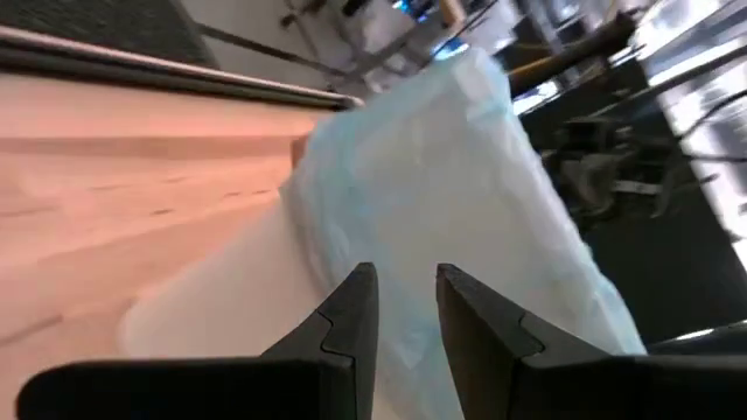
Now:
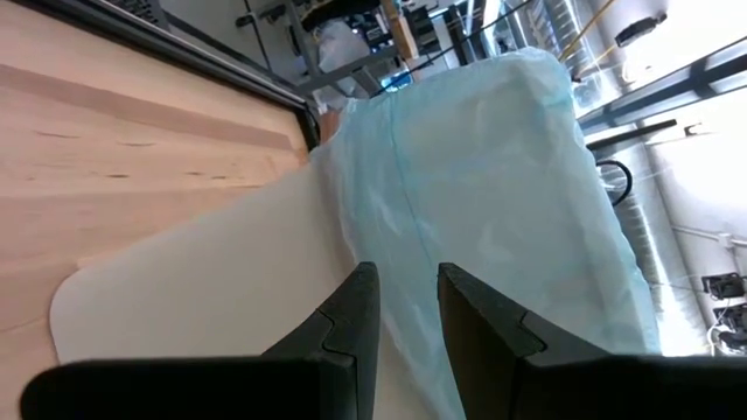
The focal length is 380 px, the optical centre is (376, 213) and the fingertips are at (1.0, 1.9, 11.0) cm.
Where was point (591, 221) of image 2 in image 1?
[545, 239]
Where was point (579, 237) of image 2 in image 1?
[539, 254]
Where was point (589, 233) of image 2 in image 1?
[548, 250]
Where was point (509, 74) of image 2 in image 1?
[446, 83]
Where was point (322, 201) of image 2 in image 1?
[294, 231]
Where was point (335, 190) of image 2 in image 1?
[303, 221]
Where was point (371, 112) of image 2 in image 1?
[329, 137]
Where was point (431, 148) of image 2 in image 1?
[380, 174]
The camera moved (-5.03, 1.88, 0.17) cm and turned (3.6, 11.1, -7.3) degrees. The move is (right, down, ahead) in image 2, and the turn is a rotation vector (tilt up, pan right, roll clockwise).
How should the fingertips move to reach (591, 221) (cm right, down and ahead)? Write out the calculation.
Match in image 1: (545, 239)
Lens distortion: small
With the camera's turn undone = (545, 239) rotated by (-3.6, -11.1, 7.3) degrees = (458, 276)
Parallax in x = 458 - 591 = -133 px
Pixels from centre = 458 - 376 = 82 px
Depth = (focal length * move right - pixels from centre * move ahead) / parallax = (380 * (-5.03) - 82 * 0.17) / (-133) = (-1911.4 - 13.94) / (-133) = -1925.34 / (-133) = 14.5 cm
Right of the camera = (x - centre x) * depth / focal length = (591 - 376) * 14.5 / 380 = 8.2 cm
Down from the camera = (y - centre y) * depth / focal length = (221 - 213) * 14.5 / 380 = 0.3 cm
Offset = (right, down, depth) - fingertips = (8.2, 0.3, 14.5) - (1.0, 1.9, 11.0) = (7.2, -1.6, 3.5) cm
Would closing now pinch that exact spot? no
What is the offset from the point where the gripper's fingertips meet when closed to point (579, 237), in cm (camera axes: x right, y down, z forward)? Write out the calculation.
Match in image 1: (539, 254)
Lens distortion: small
With the camera's turn undone = (539, 254) rotated by (-3.6, -11.1, 7.3) degrees = (451, 290)
Parallax in x = 451 - 579 = -128 px
Pixels from centre = 451 - 376 = 75 px
Depth = (focal length * move right - pixels from centre * move ahead) / parallax = (380 * (-5.03) - 75 * 0.17) / (-128) = (-1911.4 - 12.75) / (-128) = -1924.15 / (-128) = 15.0 cm
Right of the camera = (x - centre x) * depth / focal length = (579 - 376) * 15.0 / 380 = 8.0 cm
Down from the camera = (y - centre y) * depth / focal length = (237 - 213) * 15.0 / 380 = 0.9 cm
Offset = (right, down, depth) - fingertips = (8.0, 0.9, 15.0) - (1.0, 1.9, 11.0) = (7.0, -1.0, 4.0) cm
Would closing now pinch that exact spot? no
